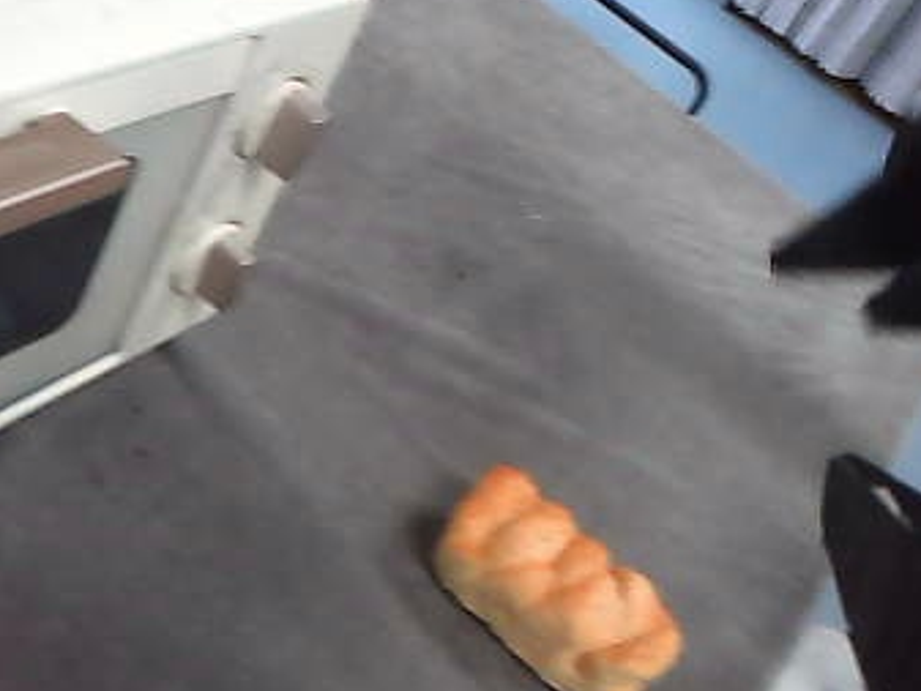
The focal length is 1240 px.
Would you mind estimating how wide the bread is?
a. 9 cm
b. 6 cm
c. 13 cm
b
Tell me how far into the scene the bread sits, measured from the camera.
a. 51 cm
b. 102 cm
c. 36 cm
d. 72 cm
a
how long the bread is?
a. 10 cm
b. 15 cm
c. 21 cm
d. 7 cm
a
